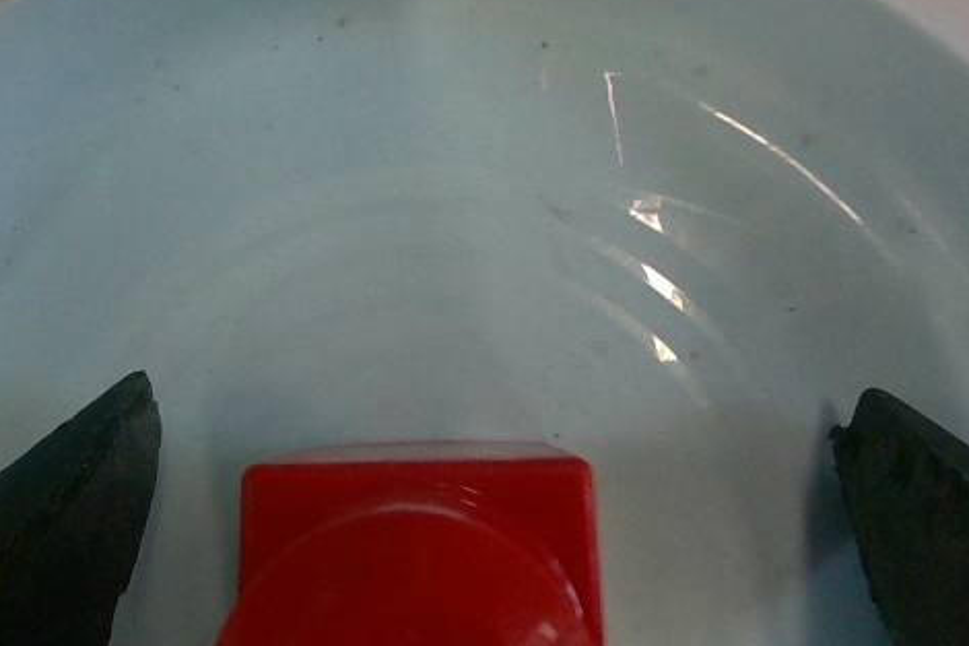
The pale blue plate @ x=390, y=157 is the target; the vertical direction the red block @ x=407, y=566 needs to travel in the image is up.
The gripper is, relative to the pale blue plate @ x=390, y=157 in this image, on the right.
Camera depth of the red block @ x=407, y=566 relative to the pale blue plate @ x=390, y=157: closer.
